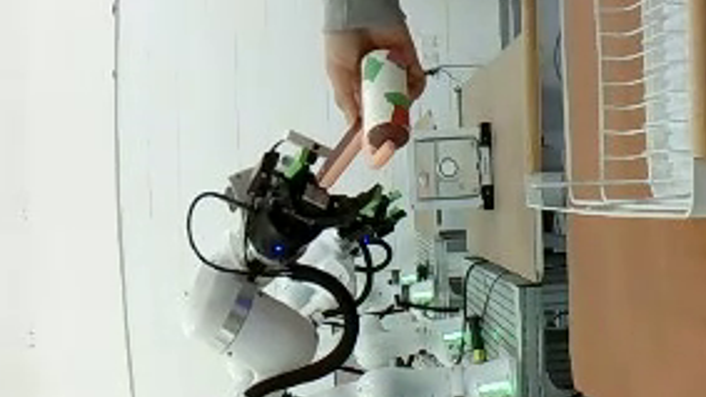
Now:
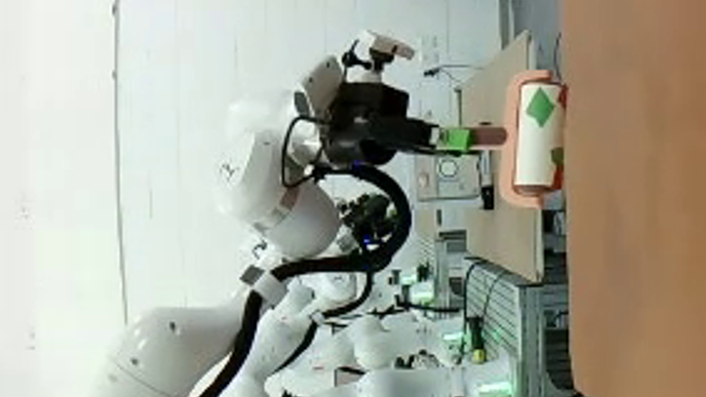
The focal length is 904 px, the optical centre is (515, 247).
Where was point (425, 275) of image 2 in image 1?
[424, 275]
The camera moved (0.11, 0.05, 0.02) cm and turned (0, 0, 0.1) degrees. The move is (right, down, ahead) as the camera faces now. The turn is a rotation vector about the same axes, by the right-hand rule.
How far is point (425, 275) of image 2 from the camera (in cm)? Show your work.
In image 1: (424, 275)
Lens distortion: small
With the camera's turn undone = (424, 275) rotated by (0, 0, -0.1) degrees = (424, 275)
Shift in x = 424 - 425 = -1 px, too small to triangulate
Estimated depth ≈ 319.3 cm
